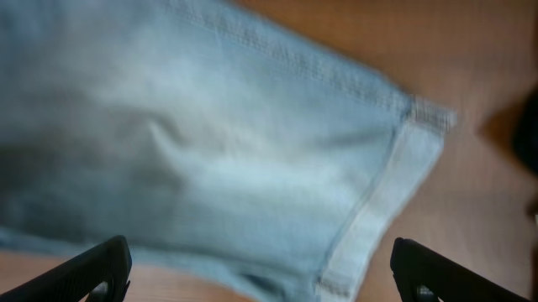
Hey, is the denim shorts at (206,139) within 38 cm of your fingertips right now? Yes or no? Yes.
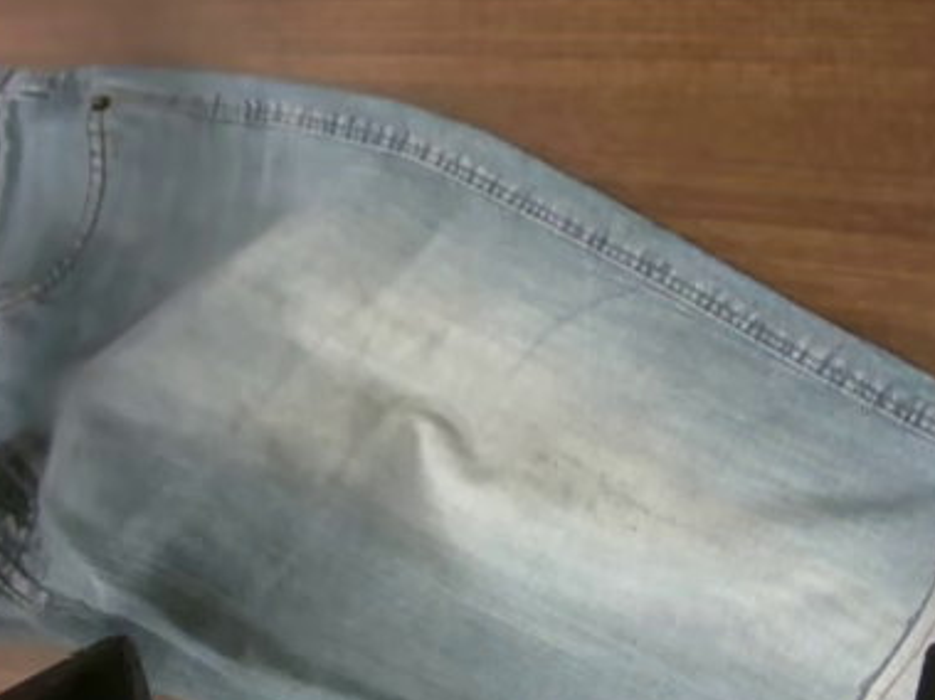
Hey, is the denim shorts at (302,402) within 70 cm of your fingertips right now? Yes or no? Yes.
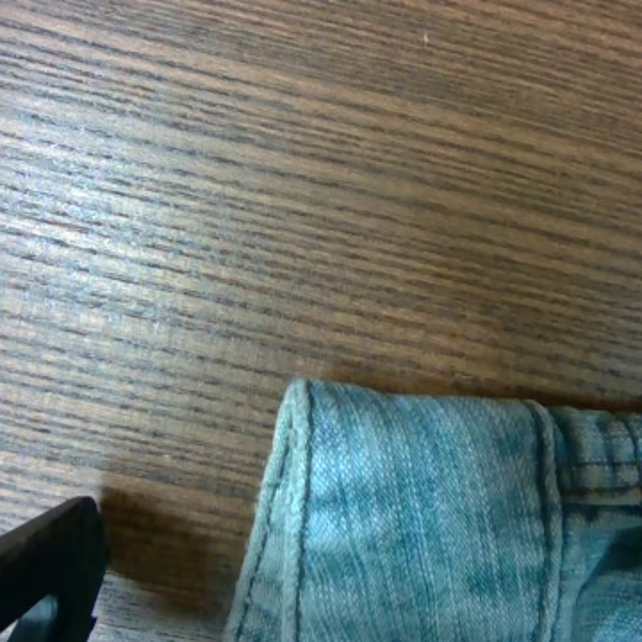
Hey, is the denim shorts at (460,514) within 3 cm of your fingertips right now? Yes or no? Yes.
